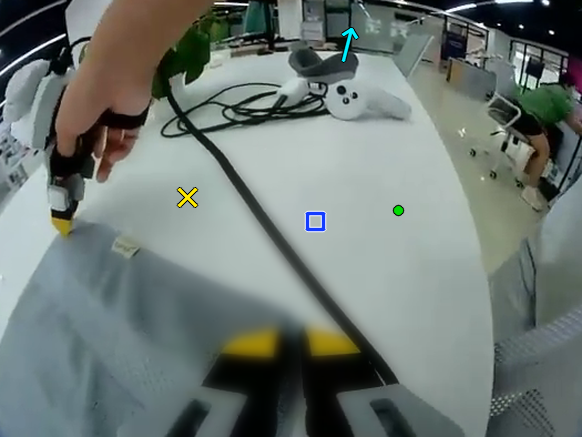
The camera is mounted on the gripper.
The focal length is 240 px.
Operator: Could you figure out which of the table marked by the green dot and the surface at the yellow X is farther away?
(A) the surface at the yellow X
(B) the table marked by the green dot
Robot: A
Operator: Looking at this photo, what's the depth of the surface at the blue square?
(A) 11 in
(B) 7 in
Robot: B
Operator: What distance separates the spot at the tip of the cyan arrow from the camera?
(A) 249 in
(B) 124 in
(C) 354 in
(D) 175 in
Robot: D
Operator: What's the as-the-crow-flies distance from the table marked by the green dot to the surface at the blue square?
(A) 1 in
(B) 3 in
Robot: B
